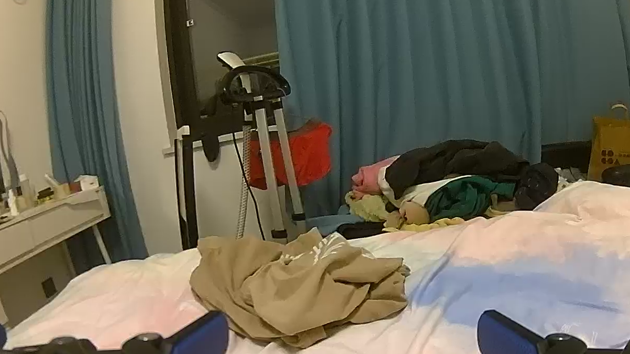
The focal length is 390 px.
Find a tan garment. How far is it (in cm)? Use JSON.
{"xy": [305, 288], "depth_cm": 43.2}
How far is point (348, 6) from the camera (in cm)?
149.7
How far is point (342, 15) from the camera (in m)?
1.513
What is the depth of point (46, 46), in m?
1.455
